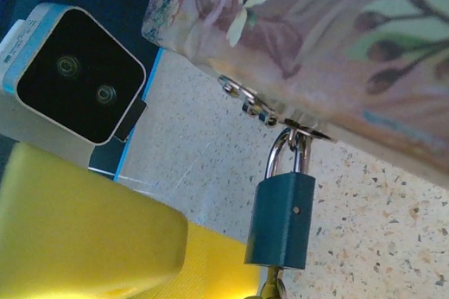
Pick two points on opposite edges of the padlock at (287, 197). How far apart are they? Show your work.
Physical size ≈ 1.6 cm
Edge pixels: (256, 194), (312, 201)
Apparent size = √((312 - 256)² + (201 - 194)²) = 56 px
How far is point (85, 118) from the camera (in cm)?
14.1
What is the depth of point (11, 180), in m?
0.06
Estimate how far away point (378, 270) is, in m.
0.13
